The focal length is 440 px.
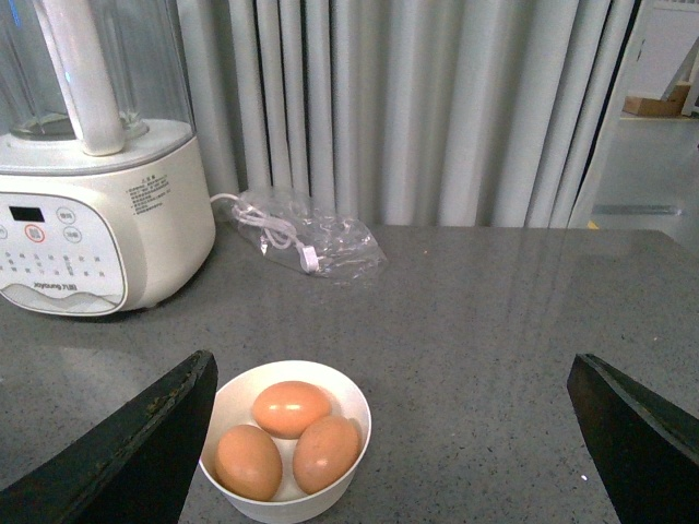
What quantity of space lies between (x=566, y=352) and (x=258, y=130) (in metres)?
0.481

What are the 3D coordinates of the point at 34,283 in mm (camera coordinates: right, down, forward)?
(-310, 16, 422)

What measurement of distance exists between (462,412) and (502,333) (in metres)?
0.124

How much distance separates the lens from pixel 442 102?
62.8 centimetres

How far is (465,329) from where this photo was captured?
1.505 feet

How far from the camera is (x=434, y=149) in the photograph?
0.663 m

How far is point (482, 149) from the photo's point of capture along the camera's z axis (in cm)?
62.8

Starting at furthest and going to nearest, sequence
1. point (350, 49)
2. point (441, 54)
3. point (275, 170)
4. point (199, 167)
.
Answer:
point (275, 170) > point (441, 54) > point (350, 49) > point (199, 167)

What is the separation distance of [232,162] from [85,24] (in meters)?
0.309

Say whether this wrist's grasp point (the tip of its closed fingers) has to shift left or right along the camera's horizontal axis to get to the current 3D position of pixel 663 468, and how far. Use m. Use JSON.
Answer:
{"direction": "right", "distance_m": 0.046}

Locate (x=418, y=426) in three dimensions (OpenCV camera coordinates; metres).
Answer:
(0.055, 0.129, 0.351)

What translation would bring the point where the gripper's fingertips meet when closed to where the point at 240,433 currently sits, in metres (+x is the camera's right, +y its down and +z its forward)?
(-0.083, 0.091, 0.195)

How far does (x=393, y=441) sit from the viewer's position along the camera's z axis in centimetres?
33.8

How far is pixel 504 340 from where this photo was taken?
1.460 feet

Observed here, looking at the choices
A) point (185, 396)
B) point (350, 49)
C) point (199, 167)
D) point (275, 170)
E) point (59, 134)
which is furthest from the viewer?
point (275, 170)

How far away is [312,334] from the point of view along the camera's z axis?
1.474 ft

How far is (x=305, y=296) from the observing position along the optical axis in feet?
1.675

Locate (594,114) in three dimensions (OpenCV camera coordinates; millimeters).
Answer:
(329, -207, 581)

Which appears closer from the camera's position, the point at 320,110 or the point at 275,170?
the point at 320,110

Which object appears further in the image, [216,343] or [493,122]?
[493,122]

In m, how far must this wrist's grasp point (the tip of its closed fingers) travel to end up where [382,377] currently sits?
0.308

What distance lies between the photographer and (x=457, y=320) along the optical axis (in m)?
0.472

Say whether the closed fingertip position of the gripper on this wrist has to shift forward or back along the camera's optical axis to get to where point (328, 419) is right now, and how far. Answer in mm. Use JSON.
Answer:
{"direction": "forward", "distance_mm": 205}

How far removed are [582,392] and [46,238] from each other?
45.0 cm

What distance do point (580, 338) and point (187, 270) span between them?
0.430 meters

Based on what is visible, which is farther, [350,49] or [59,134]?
[350,49]

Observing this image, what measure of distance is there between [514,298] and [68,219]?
47.0 centimetres
